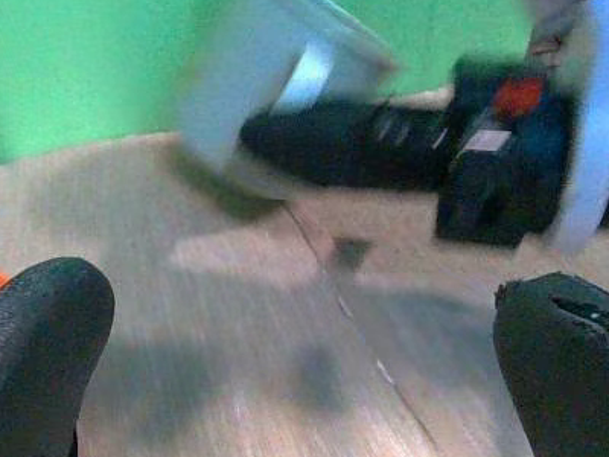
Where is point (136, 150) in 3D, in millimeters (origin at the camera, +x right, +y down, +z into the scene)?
(-92, -43, 334)

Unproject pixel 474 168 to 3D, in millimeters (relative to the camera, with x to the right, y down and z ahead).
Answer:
(46, -16, 177)

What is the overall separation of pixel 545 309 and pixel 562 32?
0.111 m

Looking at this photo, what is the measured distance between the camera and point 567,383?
0.268 ft

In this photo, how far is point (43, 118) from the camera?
30.9 centimetres

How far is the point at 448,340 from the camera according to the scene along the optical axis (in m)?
0.245

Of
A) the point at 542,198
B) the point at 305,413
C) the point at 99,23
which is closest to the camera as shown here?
the point at 542,198

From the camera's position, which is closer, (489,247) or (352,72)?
(489,247)

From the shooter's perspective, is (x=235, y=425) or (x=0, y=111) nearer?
(x=235, y=425)

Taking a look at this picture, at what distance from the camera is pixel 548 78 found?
182 mm

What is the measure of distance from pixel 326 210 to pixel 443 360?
0.100 metres

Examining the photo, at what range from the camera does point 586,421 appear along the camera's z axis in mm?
78

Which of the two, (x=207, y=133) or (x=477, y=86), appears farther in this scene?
(x=207, y=133)

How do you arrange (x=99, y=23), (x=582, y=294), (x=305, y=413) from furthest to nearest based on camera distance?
(x=99, y=23), (x=305, y=413), (x=582, y=294)

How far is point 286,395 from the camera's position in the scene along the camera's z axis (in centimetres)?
21.8

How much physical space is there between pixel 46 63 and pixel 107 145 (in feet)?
0.186

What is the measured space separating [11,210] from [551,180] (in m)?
0.239

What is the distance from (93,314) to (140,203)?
21.6cm

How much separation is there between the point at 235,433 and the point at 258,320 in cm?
5.3

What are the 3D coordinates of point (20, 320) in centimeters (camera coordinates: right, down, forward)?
(-3.4, 1.1, 7.2)

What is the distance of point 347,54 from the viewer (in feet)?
0.737

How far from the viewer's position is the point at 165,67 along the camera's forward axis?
318 mm

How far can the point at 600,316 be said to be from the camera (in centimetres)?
8.0
